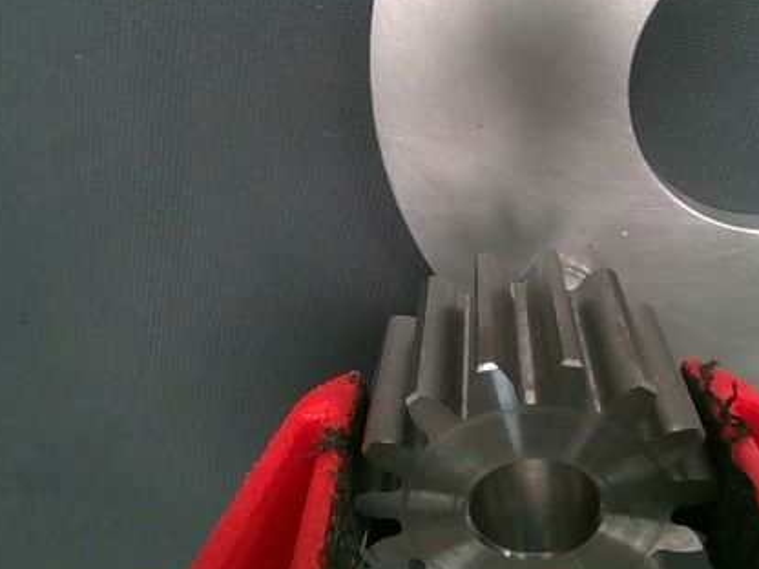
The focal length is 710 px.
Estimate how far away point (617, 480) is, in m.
0.079
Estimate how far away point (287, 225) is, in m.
0.139
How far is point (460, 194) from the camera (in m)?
0.123
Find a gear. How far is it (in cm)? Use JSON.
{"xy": [533, 445], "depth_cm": 7.7}
